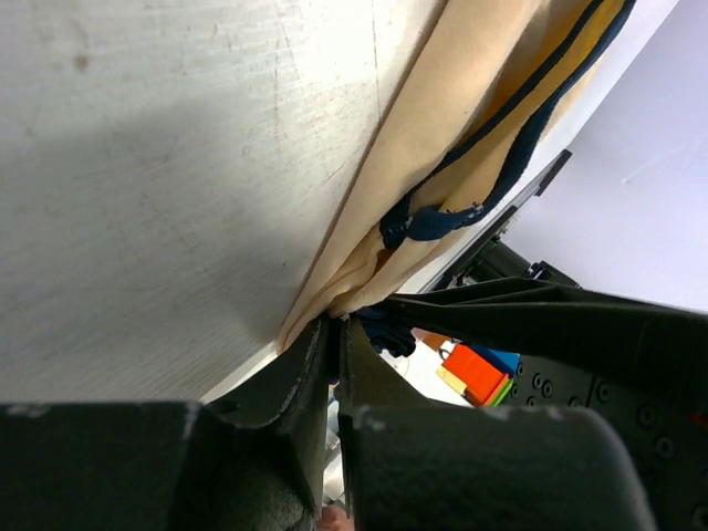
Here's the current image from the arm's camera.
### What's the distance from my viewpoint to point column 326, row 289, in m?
approx. 0.134 m

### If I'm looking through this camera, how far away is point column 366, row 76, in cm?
approx. 8.1 cm

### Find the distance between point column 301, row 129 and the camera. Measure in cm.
approx. 7.5 cm

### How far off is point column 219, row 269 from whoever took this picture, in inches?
approx. 3.4 in

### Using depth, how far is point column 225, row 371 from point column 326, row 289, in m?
approx. 0.038 m

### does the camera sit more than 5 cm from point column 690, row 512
yep

